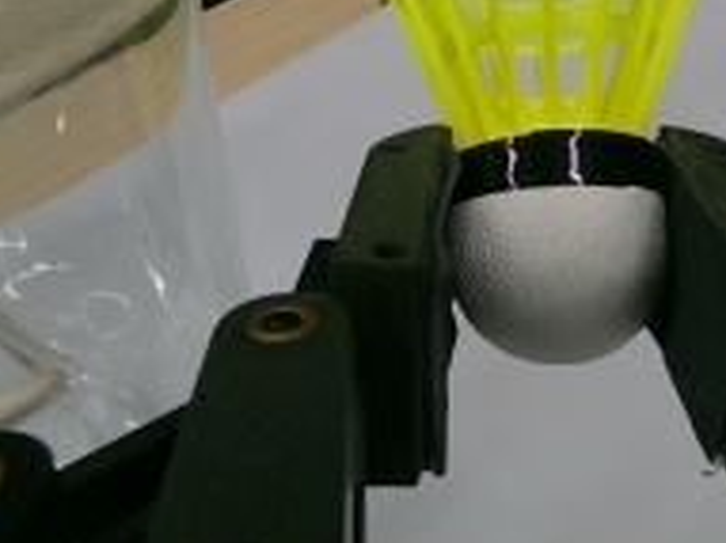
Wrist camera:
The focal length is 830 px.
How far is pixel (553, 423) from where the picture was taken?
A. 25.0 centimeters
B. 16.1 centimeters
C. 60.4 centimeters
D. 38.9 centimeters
A
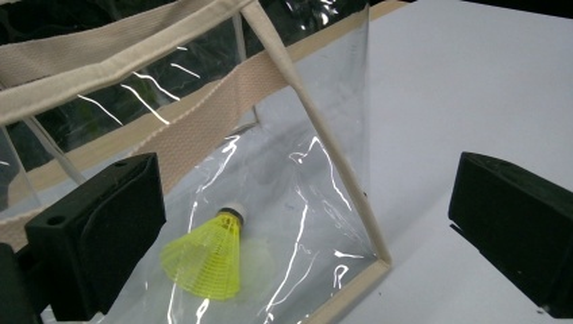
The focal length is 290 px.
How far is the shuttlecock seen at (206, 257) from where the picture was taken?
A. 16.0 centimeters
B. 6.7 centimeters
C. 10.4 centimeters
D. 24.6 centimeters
D
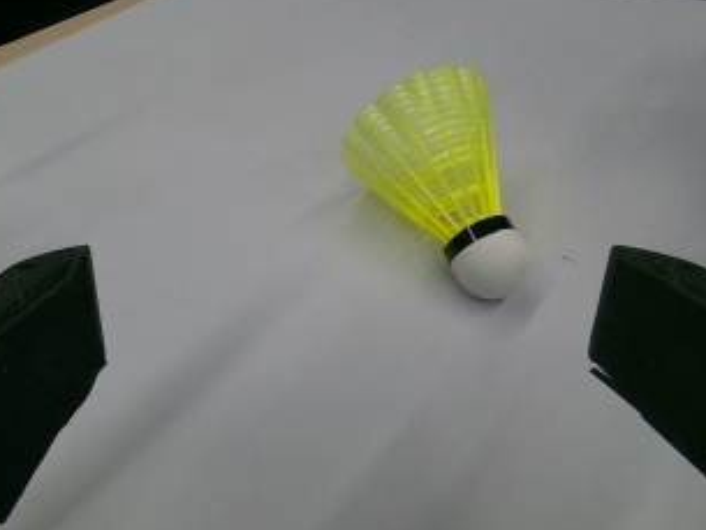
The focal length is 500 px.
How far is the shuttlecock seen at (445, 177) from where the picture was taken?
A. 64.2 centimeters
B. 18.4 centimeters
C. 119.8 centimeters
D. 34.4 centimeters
B
